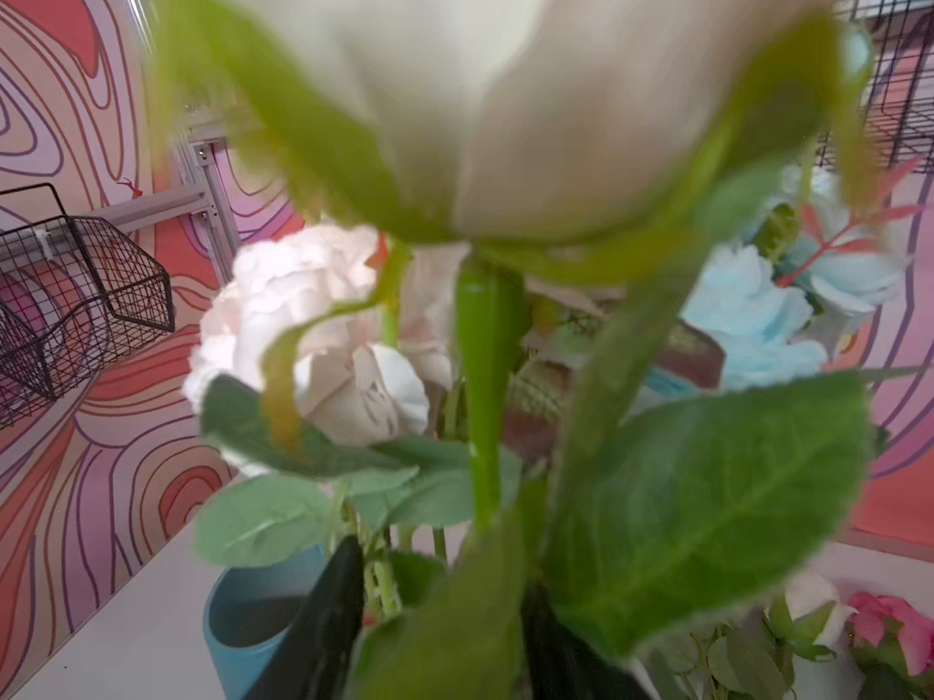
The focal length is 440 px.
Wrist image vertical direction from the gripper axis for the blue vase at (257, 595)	down
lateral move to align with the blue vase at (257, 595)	0.106 metres to the left
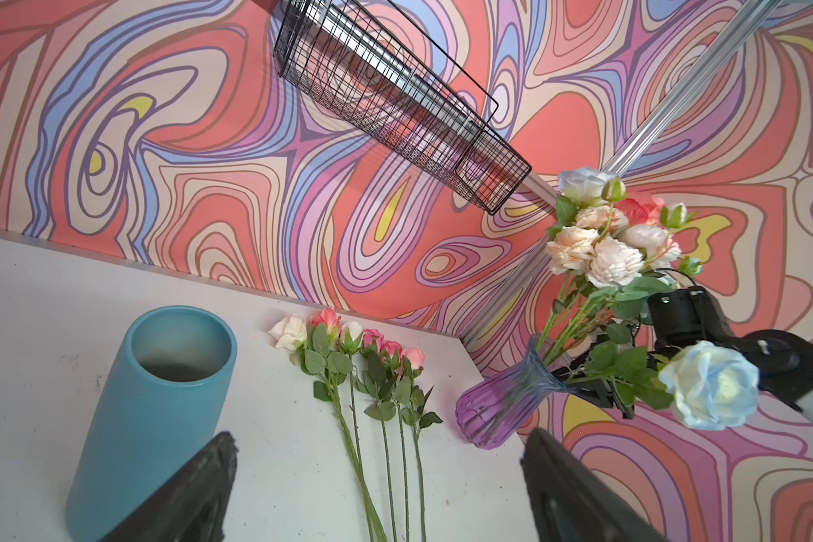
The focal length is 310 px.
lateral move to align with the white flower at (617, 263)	0.319 metres to the right
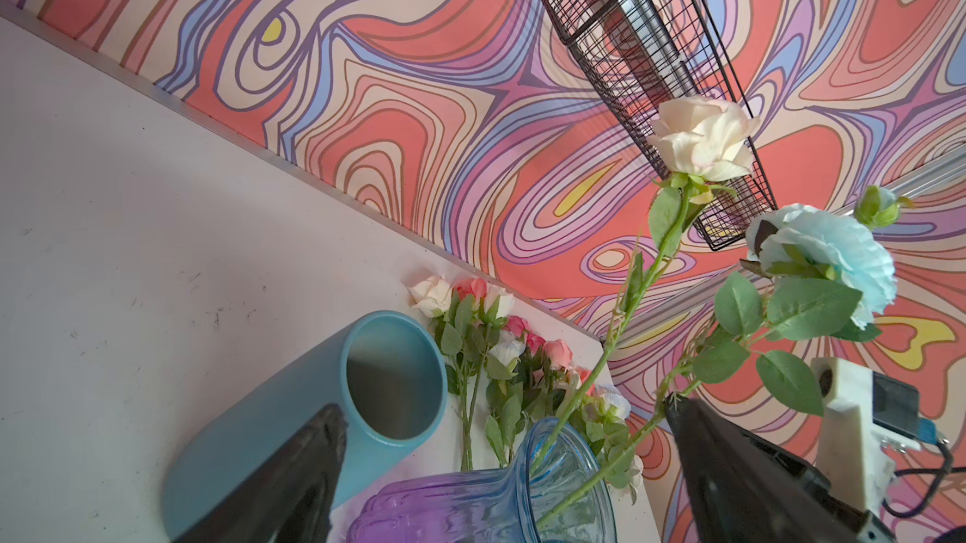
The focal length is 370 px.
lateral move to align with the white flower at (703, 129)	0.134 metres to the right
